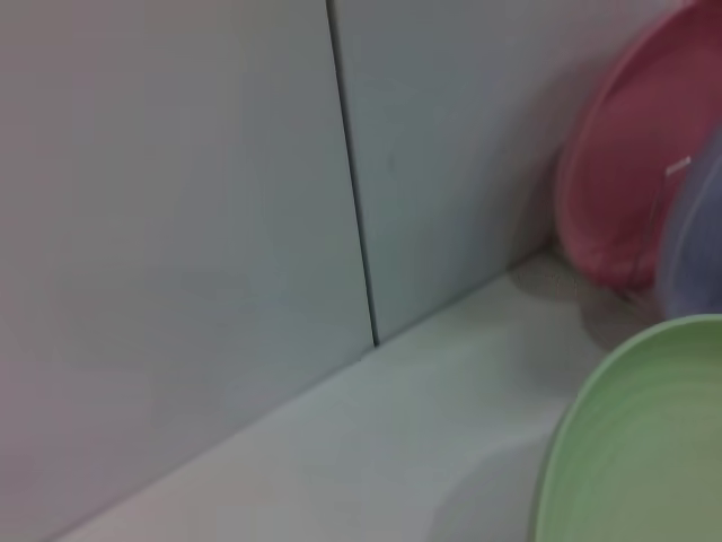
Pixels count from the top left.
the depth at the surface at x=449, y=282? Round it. 51 cm.
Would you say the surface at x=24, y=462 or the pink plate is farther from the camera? The pink plate.
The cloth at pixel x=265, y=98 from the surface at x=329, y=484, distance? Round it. No cloth in this image.
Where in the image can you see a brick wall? Can't see any brick wall.
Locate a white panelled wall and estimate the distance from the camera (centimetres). x=225, y=169, 35 cm
